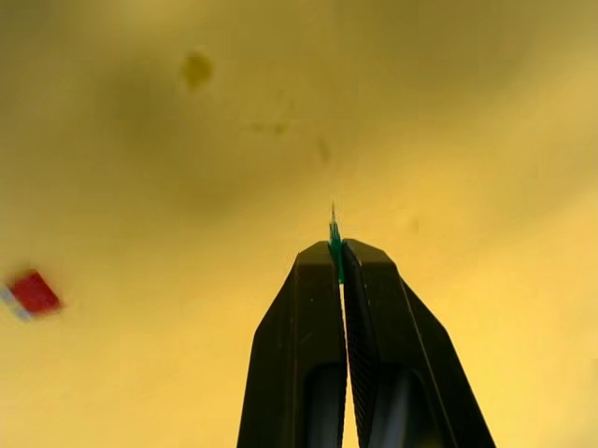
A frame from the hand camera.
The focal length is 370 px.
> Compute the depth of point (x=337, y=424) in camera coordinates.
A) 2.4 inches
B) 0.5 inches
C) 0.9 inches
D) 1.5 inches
A) 2.4 inches
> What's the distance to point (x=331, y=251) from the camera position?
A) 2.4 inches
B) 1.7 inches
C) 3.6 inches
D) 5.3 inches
C) 3.6 inches
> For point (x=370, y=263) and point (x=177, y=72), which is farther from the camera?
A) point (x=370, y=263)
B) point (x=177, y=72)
B) point (x=177, y=72)
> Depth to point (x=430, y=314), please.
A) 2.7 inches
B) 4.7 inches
A) 2.7 inches
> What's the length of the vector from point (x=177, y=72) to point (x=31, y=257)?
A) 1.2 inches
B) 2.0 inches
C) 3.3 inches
C) 3.3 inches
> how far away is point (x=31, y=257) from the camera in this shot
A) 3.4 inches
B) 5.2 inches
B) 5.2 inches
